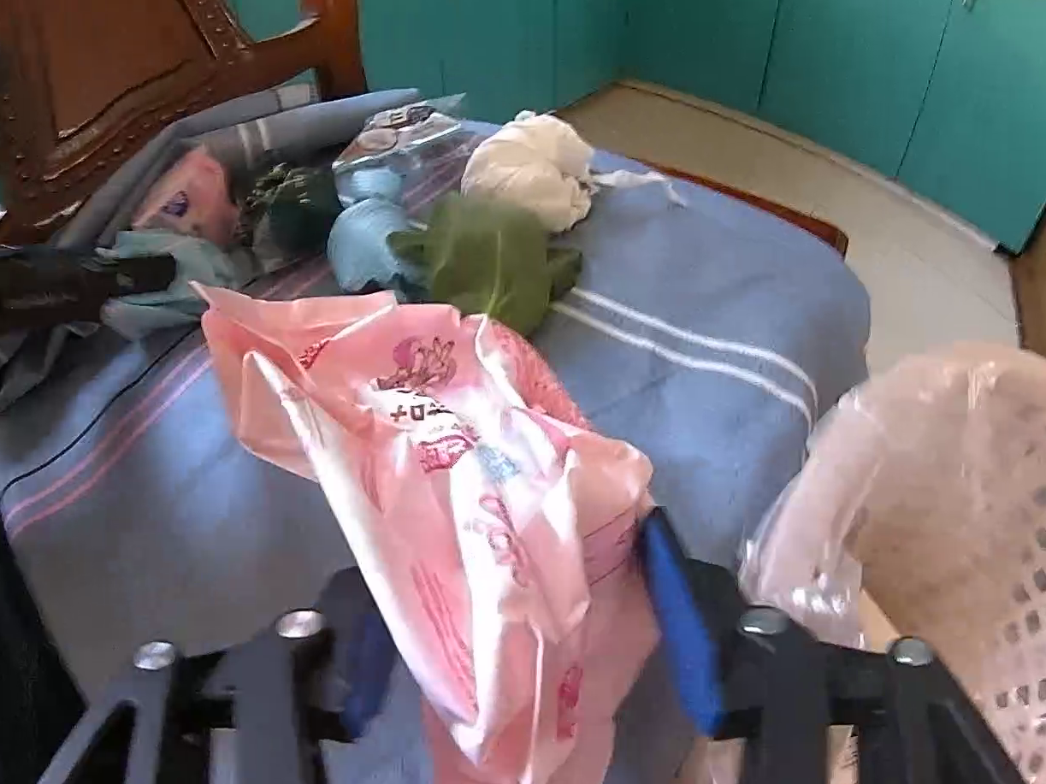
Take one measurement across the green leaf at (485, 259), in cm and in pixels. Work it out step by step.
True size ≈ 6.1 cm
Opposite edges: (433, 213), (546, 312)
Apparent size = √((546 − 433)² + (312 − 213)²) = 150 px
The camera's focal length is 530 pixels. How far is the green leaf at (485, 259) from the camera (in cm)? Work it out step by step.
Depth = focal length × true size / apparent size = 530 × 6.1 / 150 = 21.6 cm
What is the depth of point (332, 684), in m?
0.066
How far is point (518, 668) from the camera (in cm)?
8.2
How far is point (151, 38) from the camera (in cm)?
21.8
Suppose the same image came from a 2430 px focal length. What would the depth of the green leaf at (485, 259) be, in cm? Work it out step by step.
Depth = focal length × true size / apparent size = 2430 × 6.1 / 150 = 98.8 cm
